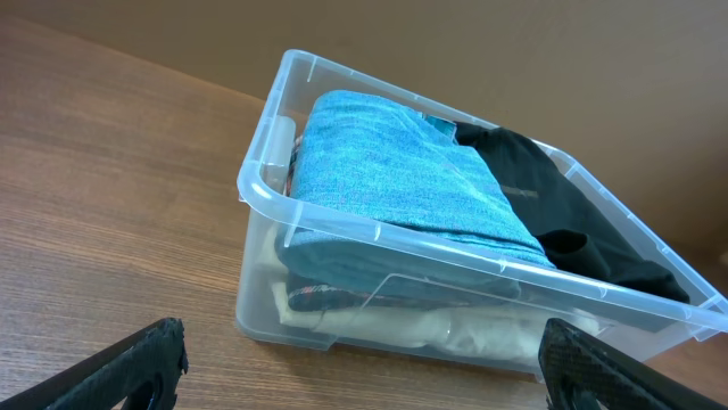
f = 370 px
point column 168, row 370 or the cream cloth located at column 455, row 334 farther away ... the cream cloth located at column 455, row 334
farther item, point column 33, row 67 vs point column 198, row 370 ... point column 33, row 67
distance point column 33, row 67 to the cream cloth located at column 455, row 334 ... 527 mm
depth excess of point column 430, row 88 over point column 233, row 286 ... 296 mm
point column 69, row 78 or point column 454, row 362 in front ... point column 454, row 362
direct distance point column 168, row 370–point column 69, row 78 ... 484 mm
